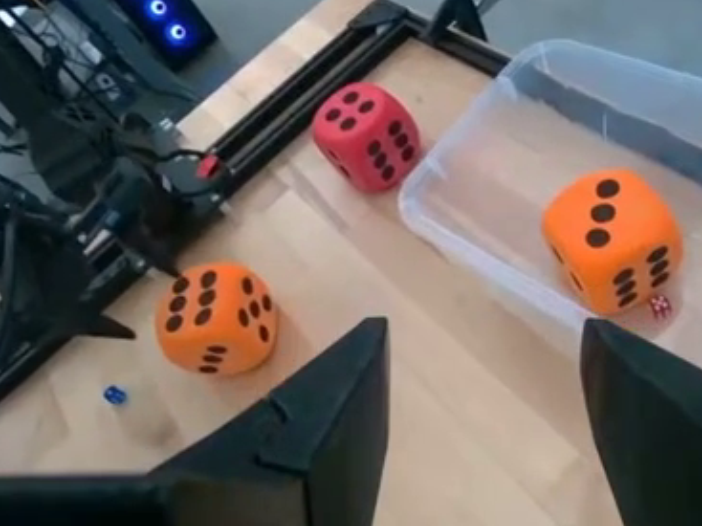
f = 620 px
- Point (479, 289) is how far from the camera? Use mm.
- 544mm.
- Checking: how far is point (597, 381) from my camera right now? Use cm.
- It's about 9.4cm away.
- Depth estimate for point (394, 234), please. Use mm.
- Looks like 618mm.
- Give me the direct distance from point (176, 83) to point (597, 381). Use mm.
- Close to 2470mm.
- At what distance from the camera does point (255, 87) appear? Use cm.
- Point (255, 87) sits about 84.9cm away.
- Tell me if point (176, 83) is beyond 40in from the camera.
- yes
